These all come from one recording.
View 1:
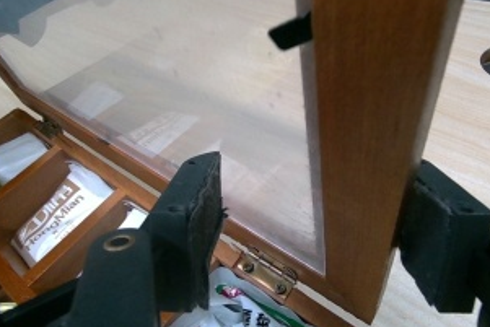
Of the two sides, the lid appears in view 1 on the left.
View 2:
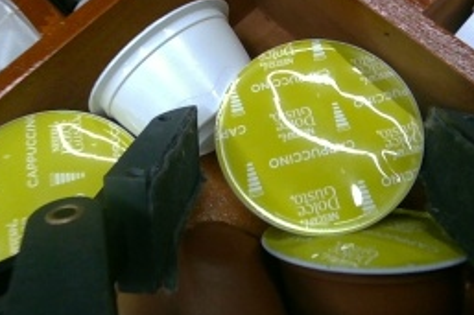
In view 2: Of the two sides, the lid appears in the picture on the right.
